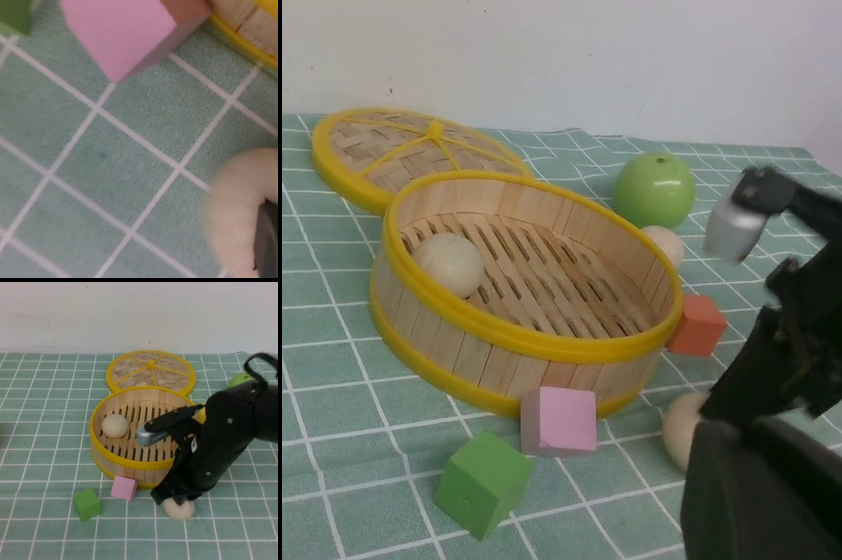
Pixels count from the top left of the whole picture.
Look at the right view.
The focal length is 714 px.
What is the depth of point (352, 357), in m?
0.460
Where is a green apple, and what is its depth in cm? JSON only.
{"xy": [652, 190], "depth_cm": 69.5}
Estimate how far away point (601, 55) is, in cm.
84.9
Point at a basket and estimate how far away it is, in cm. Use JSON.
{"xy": [505, 332], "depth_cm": 42.0}
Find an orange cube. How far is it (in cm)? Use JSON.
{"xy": [696, 325], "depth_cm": 54.8}
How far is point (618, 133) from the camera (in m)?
0.935
